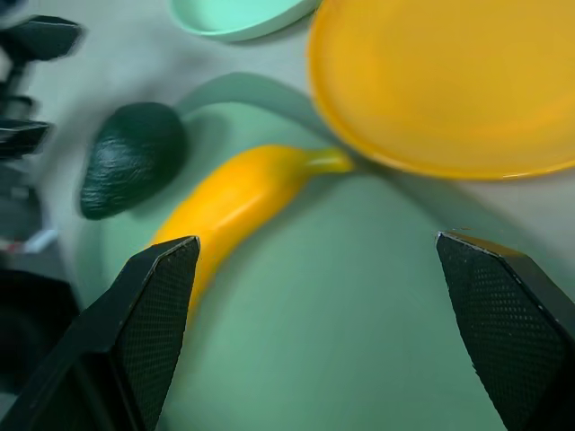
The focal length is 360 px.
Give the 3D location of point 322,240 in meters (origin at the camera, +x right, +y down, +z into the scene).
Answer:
(0.020, 0.012, 0.178)

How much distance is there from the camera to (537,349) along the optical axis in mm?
61

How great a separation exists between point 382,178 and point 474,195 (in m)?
0.043

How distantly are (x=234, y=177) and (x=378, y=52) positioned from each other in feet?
0.357

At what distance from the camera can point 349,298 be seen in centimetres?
16.1

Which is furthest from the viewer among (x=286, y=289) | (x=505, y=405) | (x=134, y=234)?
(x=134, y=234)

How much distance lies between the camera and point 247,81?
0.246 metres

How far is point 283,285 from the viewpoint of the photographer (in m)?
0.179

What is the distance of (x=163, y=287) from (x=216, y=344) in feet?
0.397

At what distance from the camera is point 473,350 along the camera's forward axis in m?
0.081

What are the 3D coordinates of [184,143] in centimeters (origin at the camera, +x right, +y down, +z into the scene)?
(-6.4, -4.7, 23.2)

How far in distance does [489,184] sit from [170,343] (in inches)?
5.72

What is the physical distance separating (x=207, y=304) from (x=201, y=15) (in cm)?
24.0

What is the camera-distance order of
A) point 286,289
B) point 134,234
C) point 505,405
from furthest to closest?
point 134,234
point 286,289
point 505,405

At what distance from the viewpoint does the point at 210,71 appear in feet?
0.888

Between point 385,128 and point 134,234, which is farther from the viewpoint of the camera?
point 134,234

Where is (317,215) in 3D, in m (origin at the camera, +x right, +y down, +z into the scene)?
(0.018, 0.000, 0.183)

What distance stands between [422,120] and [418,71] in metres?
0.032

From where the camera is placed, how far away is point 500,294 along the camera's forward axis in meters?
0.071

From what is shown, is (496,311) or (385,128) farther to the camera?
(385,128)

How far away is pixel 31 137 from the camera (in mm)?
224

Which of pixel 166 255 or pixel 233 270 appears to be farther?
pixel 233 270

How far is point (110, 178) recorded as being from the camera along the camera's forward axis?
218mm
